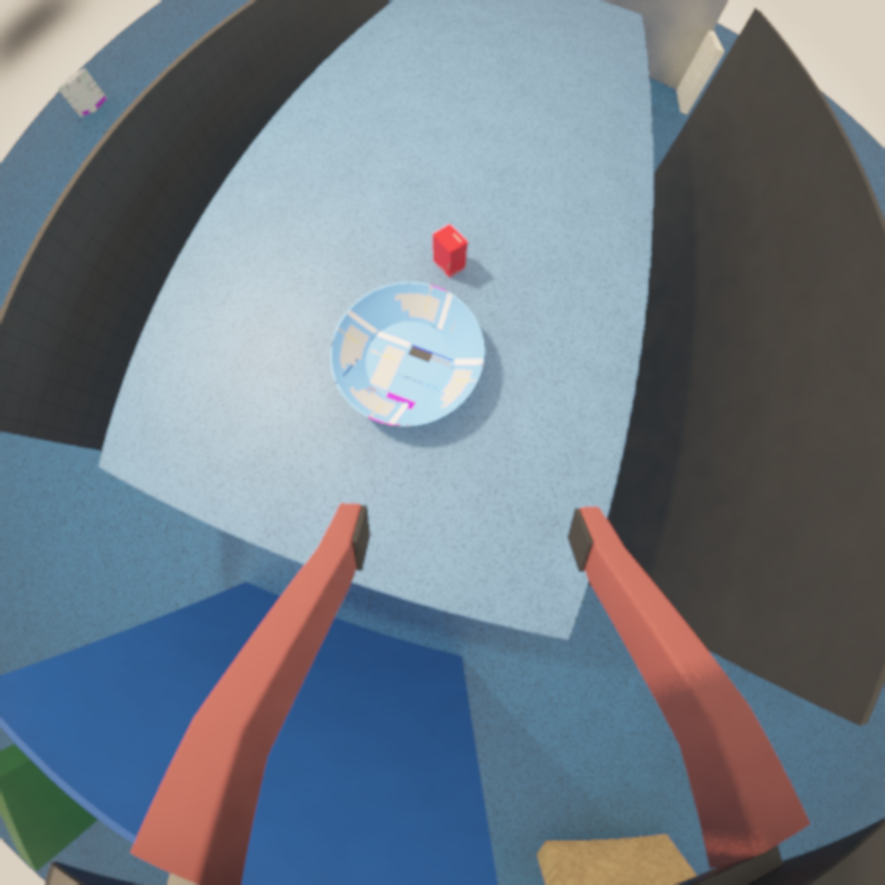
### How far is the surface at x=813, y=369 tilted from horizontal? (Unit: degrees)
90

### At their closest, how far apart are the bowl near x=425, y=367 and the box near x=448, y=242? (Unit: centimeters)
3.4

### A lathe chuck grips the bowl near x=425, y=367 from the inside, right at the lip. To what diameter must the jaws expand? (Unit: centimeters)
14.1

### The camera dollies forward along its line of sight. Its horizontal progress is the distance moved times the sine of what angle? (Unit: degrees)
8

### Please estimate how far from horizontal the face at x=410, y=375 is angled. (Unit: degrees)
0

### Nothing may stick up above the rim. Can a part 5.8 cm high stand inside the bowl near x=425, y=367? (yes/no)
No.

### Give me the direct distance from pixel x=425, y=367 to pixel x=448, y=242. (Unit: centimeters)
12.8

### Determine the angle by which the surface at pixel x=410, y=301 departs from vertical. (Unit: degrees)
40

